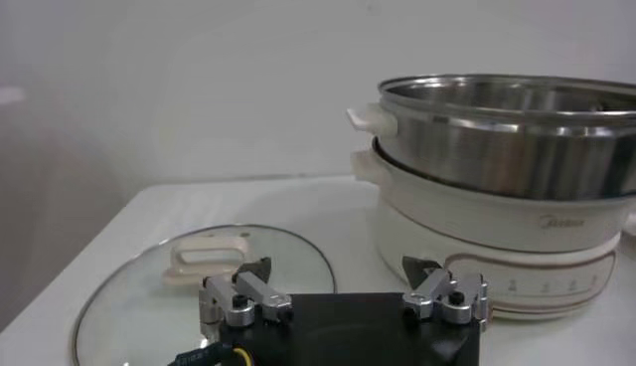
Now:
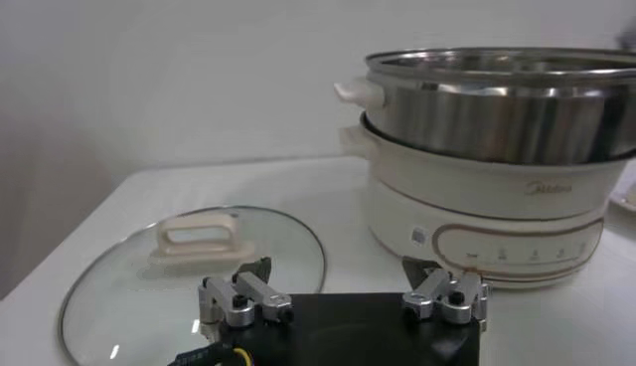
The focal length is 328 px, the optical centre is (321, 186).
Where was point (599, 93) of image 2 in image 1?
[610, 134]
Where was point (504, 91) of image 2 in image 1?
[515, 128]
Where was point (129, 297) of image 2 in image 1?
[142, 316]
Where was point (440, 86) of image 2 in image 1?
[452, 119]
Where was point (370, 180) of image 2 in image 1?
[381, 205]
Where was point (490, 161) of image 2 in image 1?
[502, 194]
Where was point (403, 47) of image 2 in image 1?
[415, 70]
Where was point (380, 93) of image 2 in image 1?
[393, 124]
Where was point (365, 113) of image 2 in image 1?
[377, 139]
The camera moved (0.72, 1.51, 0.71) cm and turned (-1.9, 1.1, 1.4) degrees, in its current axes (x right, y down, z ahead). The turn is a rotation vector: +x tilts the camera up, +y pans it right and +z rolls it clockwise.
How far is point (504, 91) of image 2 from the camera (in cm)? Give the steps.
In image 1: (515, 128)
Lens distortion: small
Without the rotation = (515, 128) rotated by (1.9, -1.1, -1.4) degrees = (506, 113)
Shift in y = 113 - 91 = 22 px
Pixels from centre = 113 - 186 = -73 px
Depth = (focal length · move down - pixels from centre · move ahead) / shift = (328 · 1.51 - (-73) · 0.71) / 22 = (495.28 - (-51.83)) / 22 = 547.11 / 22 = 24.9 cm
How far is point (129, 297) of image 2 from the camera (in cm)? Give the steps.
In image 1: (142, 316)
Lens distortion: small
Without the rotation = (142, 316) rotated by (1.9, -1.1, -1.4) degrees = (139, 309)
Shift in y = 309 - 297 = 12 px
Pixels from centre = 309 - 186 = 123 px
Depth = (focal length · move down - pixels from centre · move ahead) / shift = (328 · 1.51 - 123 · 0.71) / 12 = (495.28 - 87.33) / 12 = 407.95 / 12 = 34.0 cm
